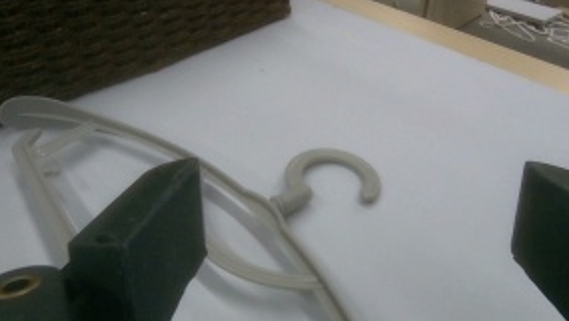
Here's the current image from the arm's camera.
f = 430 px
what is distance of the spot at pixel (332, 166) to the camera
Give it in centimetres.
31.2 cm.
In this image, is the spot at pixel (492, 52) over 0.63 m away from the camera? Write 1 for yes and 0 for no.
0
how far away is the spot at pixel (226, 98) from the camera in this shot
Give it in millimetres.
383 mm.
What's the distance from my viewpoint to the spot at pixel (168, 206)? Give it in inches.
3.3 in.
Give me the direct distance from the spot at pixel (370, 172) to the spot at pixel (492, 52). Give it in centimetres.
28.2 cm.
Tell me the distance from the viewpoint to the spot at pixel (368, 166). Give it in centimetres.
30.5 cm.
